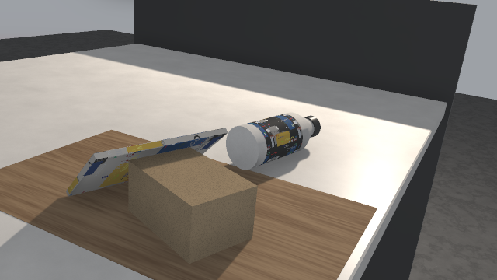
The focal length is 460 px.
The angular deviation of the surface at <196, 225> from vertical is 0 deg.
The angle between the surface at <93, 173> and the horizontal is 43 deg.
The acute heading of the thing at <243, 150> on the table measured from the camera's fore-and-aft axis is 41 deg.
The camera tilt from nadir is 70 deg.
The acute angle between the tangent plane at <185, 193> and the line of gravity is 90 deg.
